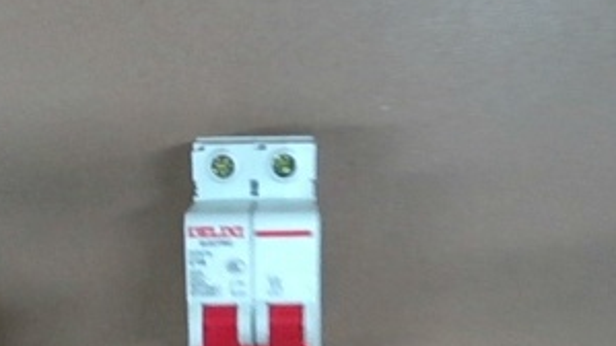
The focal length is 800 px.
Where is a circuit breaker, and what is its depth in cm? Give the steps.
Position in the image: (258, 266)
Edge pixels: (186, 269), (320, 266)
Size in the image = √((320 - 186)² + (269 - 266)²) = 134 px
Real size ≈ 3.6 cm
Depth = focal length × real size / size in the image = 800 × 3.6 / 134 = 21.5 cm
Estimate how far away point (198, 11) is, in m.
0.266
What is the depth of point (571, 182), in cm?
27.1
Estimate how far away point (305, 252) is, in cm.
21.2
